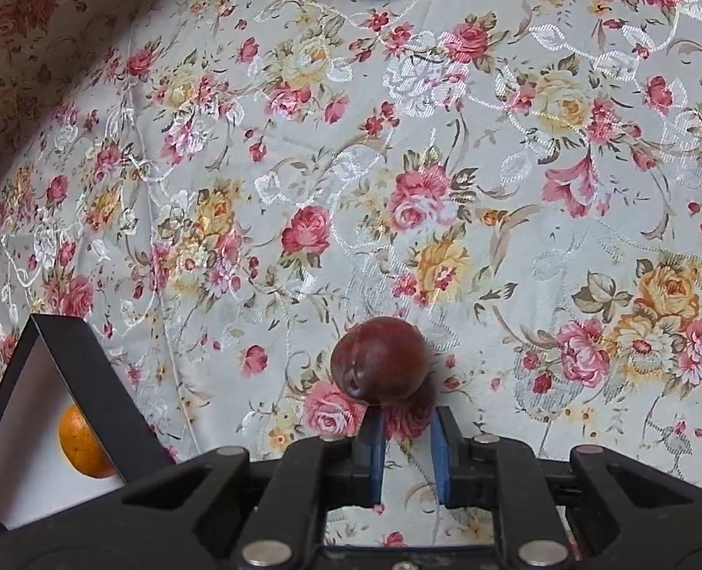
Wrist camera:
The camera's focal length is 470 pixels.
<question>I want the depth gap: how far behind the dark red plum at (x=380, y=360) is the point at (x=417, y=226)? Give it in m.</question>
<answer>About 0.056 m.</answer>
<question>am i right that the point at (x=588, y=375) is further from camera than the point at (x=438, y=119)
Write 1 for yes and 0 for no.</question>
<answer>0</answer>
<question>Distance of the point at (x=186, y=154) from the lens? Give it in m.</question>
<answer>It's roughly 0.234 m from the lens.</answer>
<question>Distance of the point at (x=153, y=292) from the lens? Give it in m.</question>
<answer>That's 0.230 m.</answer>
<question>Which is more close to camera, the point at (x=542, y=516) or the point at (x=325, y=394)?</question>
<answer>The point at (x=542, y=516), I think.</answer>
